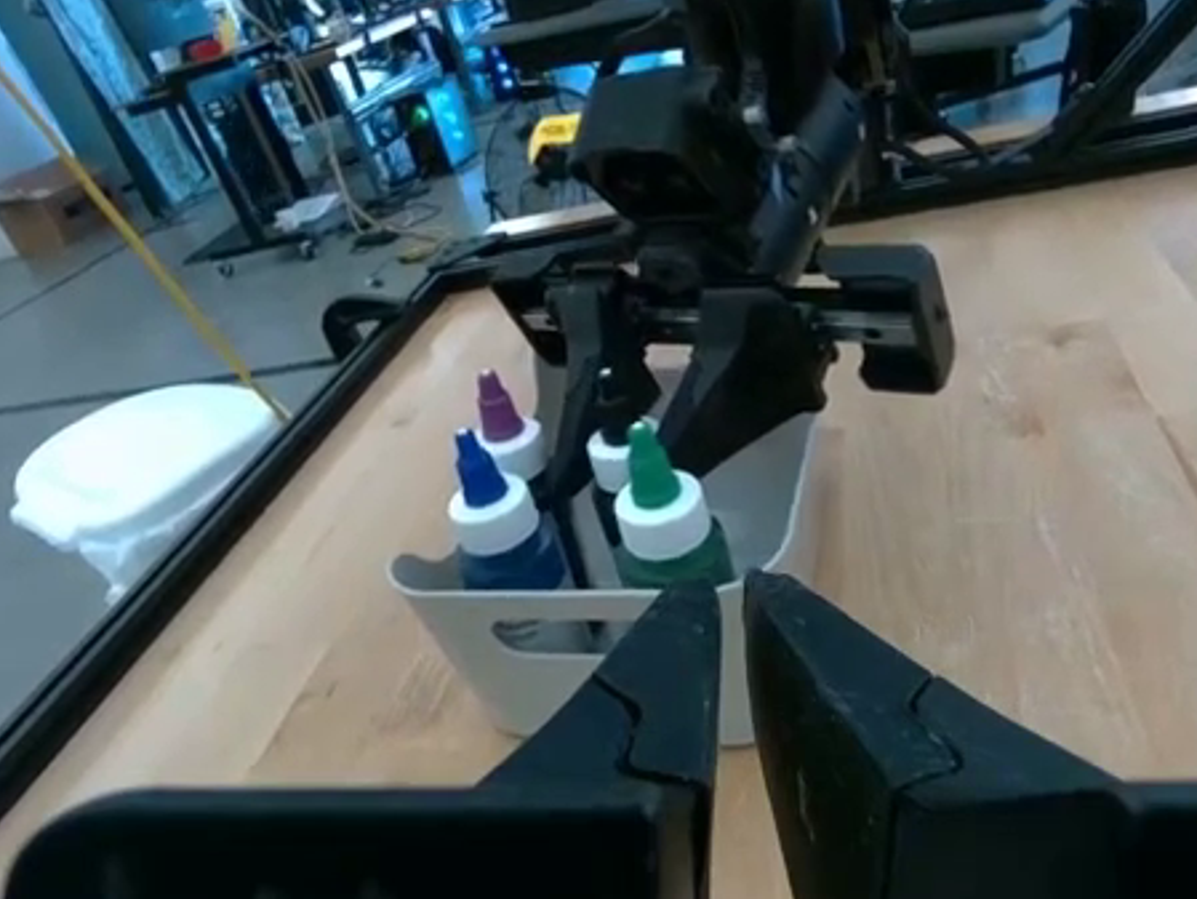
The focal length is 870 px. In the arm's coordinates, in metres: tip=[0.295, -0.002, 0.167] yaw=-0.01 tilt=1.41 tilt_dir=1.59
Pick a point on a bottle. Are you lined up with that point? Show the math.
Bottle: at (507, 540)
Going straight down, the gripper lands: below the picture
Error right in the picture ≈ -0.073 m
Error up in the picture ≈ 0.145 m
Picture right, in the arm's axes = (cos(yaw), sin(yaw)) = (cos(-0.01), sin(-0.01)) = (1.000, -0.010)
Picture up, in the arm's axes = (-sin(yaw), cos(yaw)) = (0.010, 1.000)
Move = error right × picture right + error up × picture up = -0.073 × (1.000, -0.010) + 0.145 × (0.010, 1.000) = (-0.072, 0.146) m
New position = tip + move = (0.295, -0.002) + (-0.072, 0.146) = (0.223, 0.144) m
Distance to move = √((-0.072)² + 0.146²) = 0.163 m
Lined up (within 0.02 m)? 0.163 ≥ 0.02, so no
